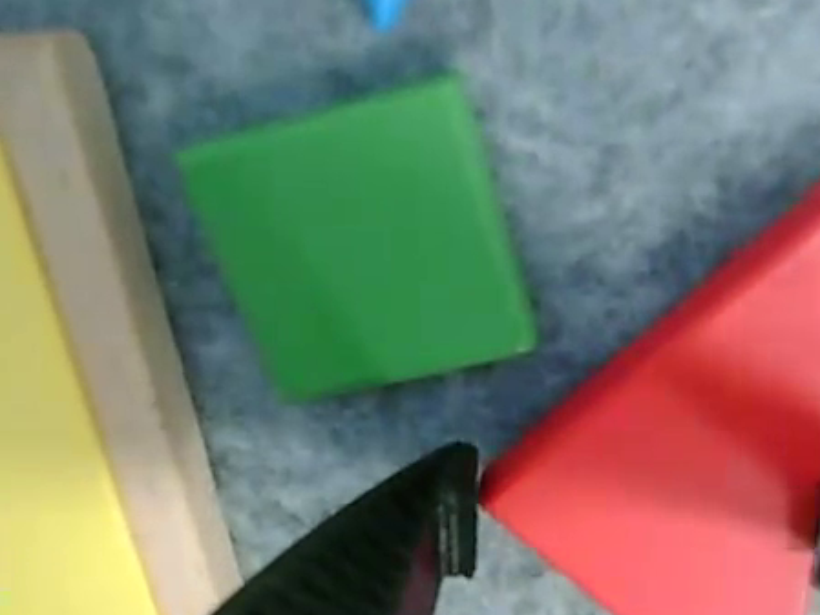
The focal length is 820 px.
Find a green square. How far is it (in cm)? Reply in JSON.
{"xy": [351, 218], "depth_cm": 9.9}
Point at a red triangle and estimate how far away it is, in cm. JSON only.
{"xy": [672, 488], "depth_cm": 11.4}
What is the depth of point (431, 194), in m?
0.10
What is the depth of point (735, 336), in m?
0.10
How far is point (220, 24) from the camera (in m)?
0.10
